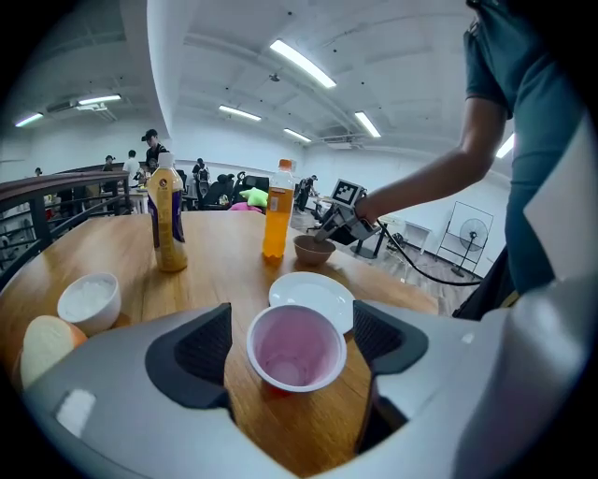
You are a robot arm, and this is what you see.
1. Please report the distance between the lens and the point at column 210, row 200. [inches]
67.1 inches
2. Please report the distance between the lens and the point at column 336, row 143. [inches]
186.1 inches
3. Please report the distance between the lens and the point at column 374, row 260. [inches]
98.3 inches
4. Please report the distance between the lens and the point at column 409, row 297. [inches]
10.6 inches
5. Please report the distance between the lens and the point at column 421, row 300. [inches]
10.2 inches
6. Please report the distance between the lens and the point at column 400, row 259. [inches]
107.4 inches
